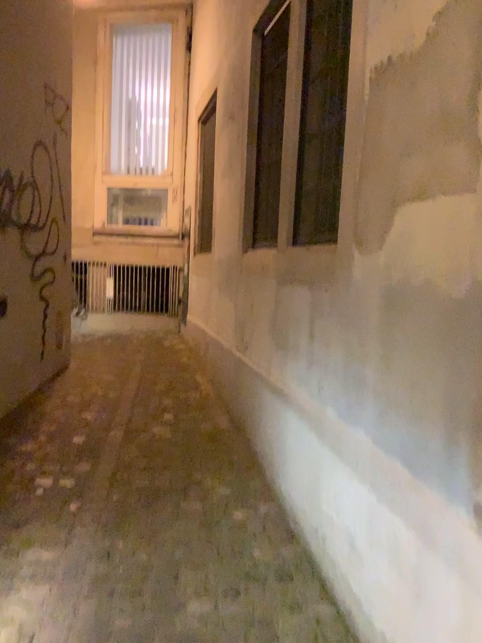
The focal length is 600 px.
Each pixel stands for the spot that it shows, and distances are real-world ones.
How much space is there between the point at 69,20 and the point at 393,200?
430 cm

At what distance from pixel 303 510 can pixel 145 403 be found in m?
1.91

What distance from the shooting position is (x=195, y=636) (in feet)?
5.96

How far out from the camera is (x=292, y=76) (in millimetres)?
2787

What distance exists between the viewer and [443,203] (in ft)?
4.61

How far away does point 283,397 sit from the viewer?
262cm

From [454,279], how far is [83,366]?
13.2ft

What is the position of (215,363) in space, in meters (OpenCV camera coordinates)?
(-0.18, 0.30, 4.17)

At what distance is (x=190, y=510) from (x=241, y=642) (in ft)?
2.65

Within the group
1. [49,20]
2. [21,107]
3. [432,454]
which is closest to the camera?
[432,454]

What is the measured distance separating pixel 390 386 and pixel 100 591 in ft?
3.91

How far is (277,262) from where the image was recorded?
2.85 m

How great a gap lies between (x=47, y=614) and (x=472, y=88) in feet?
6.20

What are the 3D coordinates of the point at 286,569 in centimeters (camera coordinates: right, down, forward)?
(16, 90, 215)

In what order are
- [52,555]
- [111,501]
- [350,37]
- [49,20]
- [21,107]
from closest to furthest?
[350,37] < [52,555] < [111,501] < [21,107] < [49,20]

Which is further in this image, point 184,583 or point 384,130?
point 184,583

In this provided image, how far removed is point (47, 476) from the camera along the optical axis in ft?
9.17

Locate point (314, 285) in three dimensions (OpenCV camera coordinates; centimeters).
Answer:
(29, -14, 234)

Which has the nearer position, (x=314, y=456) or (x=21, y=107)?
(x=314, y=456)

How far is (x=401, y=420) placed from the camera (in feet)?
5.19

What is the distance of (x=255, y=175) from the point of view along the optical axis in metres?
3.39

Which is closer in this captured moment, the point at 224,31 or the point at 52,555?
the point at 52,555

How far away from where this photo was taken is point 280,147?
9.41 feet
